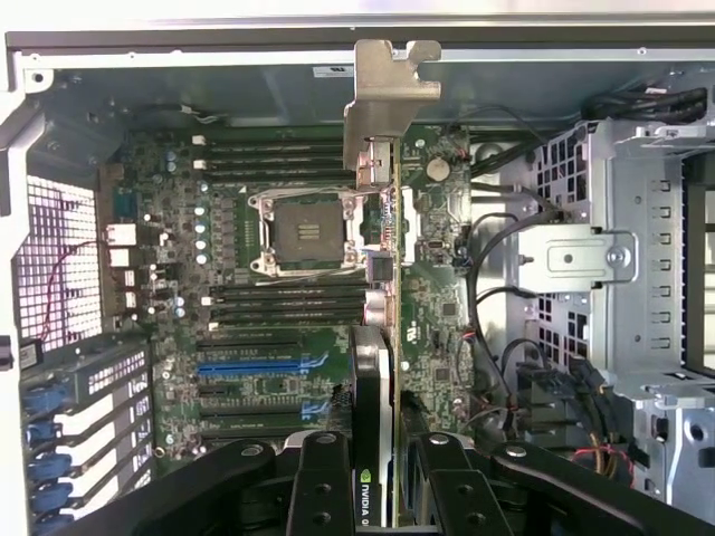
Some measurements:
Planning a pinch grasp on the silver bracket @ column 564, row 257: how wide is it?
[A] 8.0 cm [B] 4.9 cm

[B]

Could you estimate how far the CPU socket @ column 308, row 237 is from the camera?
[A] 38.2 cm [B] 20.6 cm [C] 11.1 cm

[A]

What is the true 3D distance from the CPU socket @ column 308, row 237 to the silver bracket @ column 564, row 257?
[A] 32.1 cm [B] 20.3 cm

[B]

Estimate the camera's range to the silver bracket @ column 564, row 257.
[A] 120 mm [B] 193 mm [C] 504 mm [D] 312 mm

[D]

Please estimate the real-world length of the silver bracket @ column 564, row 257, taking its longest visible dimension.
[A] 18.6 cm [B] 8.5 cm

[B]

